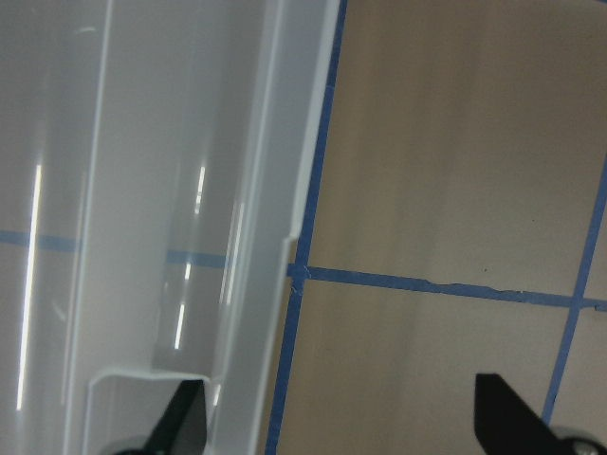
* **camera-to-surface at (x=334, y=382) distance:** 35.6cm
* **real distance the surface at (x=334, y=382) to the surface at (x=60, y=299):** 21.6cm
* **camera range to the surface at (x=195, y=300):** 32.9cm
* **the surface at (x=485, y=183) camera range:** 34.2cm
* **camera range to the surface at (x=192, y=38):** 29.6cm
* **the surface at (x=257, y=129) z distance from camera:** 31.3cm
